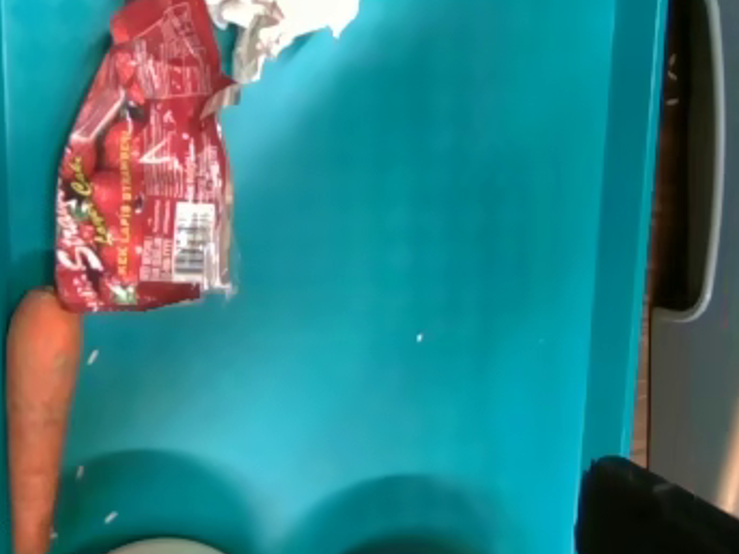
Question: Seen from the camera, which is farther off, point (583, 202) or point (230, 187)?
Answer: Point (583, 202).

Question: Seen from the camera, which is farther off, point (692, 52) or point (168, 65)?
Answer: Point (692, 52).

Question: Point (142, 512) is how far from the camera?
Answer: 31.5 cm.

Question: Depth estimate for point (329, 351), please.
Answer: 32.8 cm.

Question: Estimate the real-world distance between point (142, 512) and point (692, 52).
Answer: 32.6 cm.

